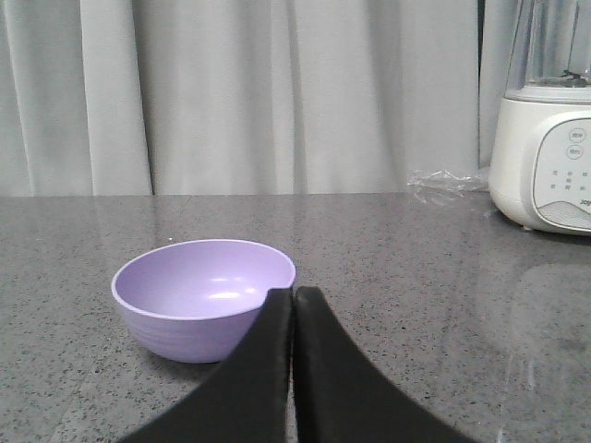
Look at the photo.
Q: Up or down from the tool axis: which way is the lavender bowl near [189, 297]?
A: Down
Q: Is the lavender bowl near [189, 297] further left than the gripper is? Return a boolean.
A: True
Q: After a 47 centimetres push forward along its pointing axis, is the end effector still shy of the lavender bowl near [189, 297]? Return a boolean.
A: False
